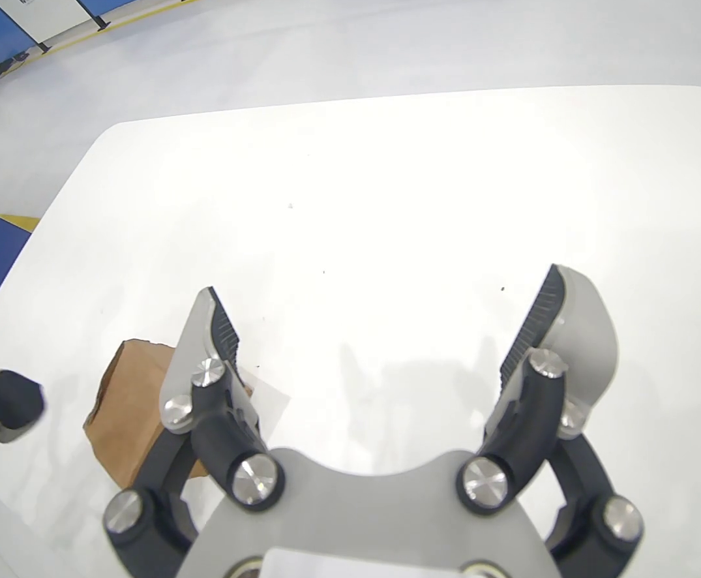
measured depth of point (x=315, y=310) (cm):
30.9
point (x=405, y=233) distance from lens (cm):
30.9
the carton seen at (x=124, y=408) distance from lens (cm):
24.0
